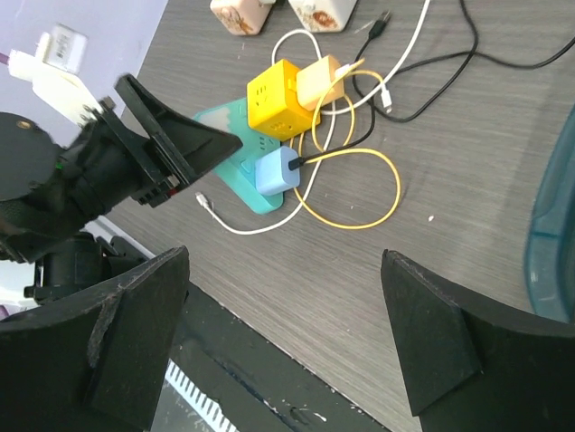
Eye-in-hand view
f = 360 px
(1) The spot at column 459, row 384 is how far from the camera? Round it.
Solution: ~0.08 m
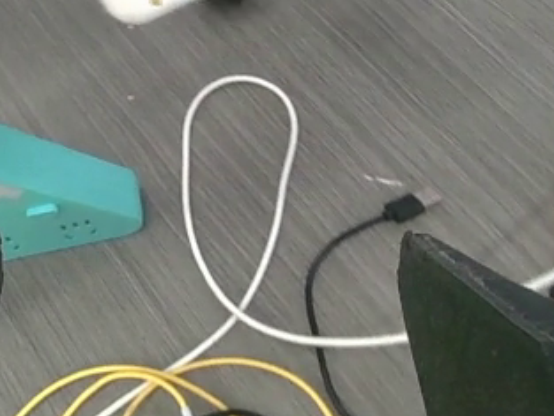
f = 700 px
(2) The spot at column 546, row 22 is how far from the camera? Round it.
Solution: ~0.46 m
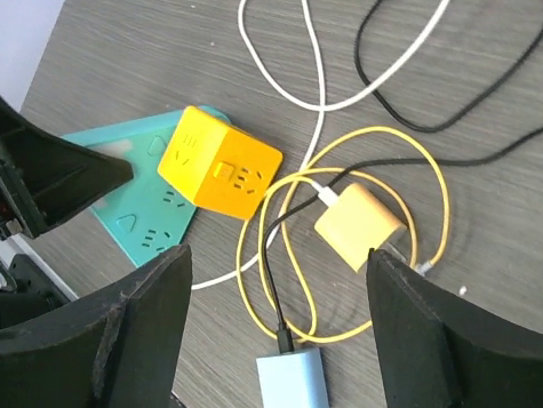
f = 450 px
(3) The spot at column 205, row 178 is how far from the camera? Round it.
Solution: ~0.31 m
